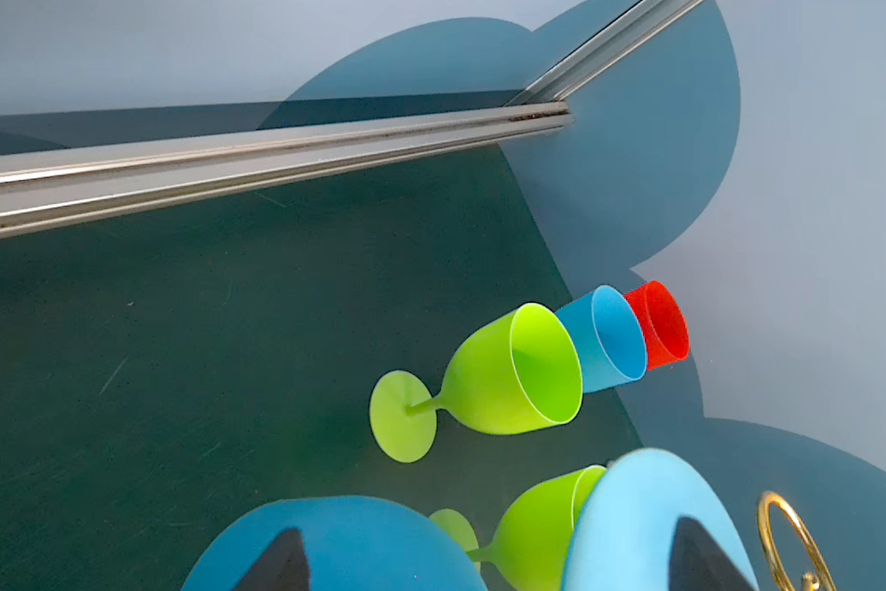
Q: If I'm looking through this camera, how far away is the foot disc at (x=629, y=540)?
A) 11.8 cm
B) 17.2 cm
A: A)
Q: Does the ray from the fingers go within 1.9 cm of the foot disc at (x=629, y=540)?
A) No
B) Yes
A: A)
